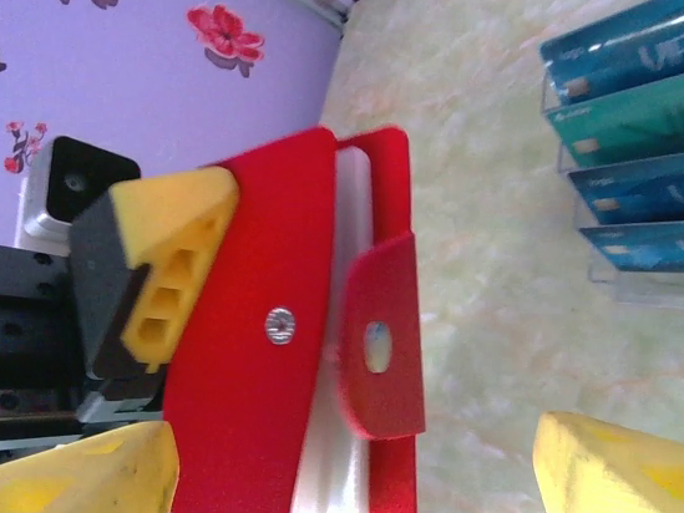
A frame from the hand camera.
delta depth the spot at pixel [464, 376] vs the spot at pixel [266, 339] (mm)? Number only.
234

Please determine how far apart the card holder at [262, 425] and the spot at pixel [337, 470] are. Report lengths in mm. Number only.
22

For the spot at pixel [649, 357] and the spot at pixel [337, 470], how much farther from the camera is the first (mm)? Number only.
146

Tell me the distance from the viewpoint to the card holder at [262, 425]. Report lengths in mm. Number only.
123

